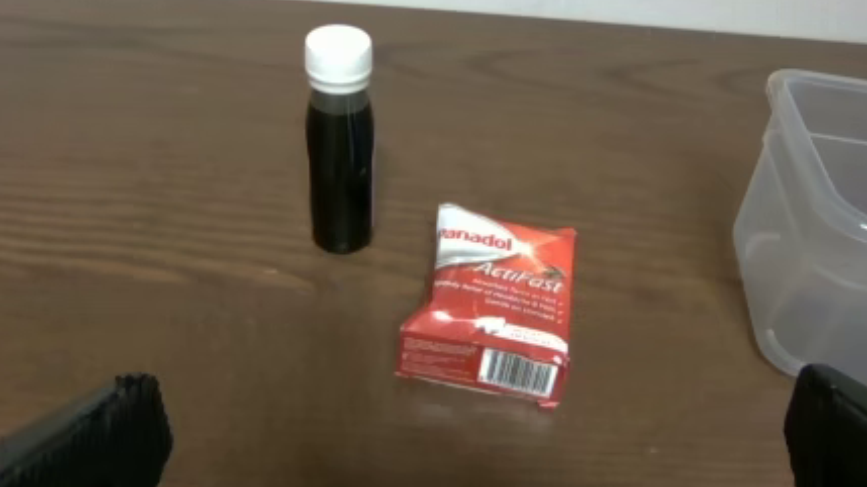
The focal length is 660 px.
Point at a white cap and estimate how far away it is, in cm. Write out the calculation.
Location: (338, 45)
Edge pixels: (338, 25), (338, 93)
Apparent size = 93 − 25 = 68 px
Physical size ≈ 3.1 cm
Distance = focal length × physical size / apparent size = 660 × 3.1 / 68 = 30.1 cm
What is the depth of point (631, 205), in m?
0.395
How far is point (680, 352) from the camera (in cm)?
31.1
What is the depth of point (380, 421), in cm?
26.6
